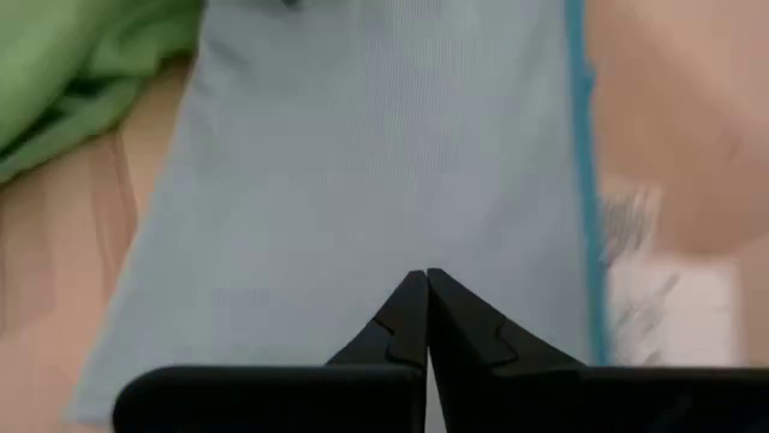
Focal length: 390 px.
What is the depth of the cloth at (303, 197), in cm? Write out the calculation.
Actual span ≈ 18.4 cm
Edge pixels: (148, 212), (576, 171)
Apparent span = √((576 − 148)² + (212 − 171)²) = 430 px
Distance from the camera = focal length × actual span ÷ apparent span = 390 × 18.4 ÷ 430 = 16.7 cm
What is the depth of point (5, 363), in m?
0.17
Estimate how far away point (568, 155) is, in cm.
14.8
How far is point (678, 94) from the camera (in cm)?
14.7
